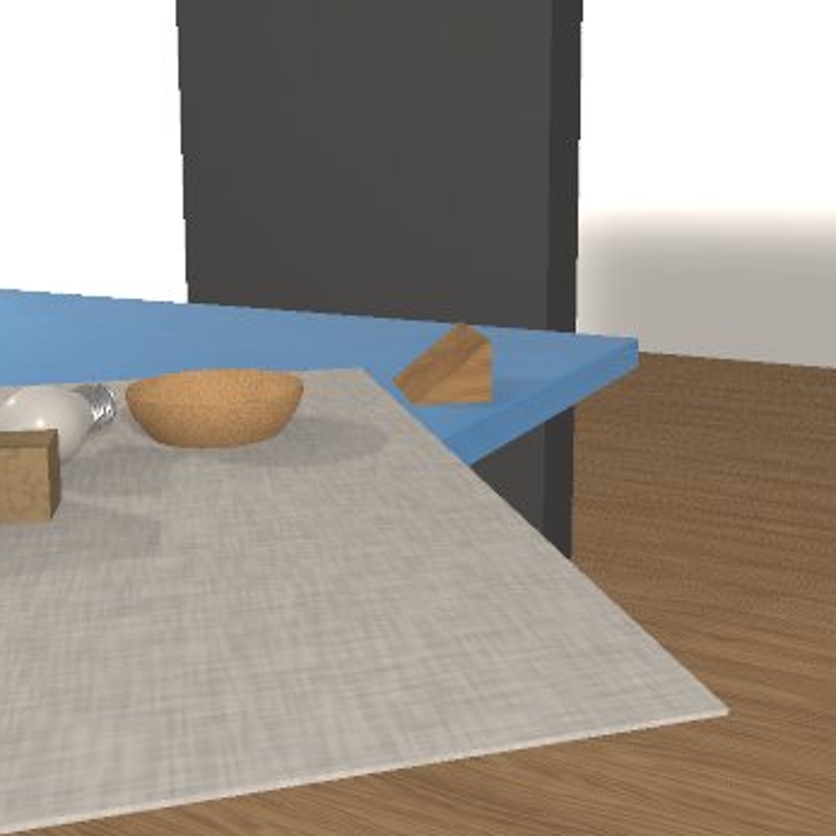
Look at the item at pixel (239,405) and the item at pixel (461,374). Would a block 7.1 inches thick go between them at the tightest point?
no

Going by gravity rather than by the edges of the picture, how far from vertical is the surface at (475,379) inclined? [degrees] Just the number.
0

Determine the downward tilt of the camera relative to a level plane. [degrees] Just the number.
14

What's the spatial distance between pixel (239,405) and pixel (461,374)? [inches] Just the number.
6.9

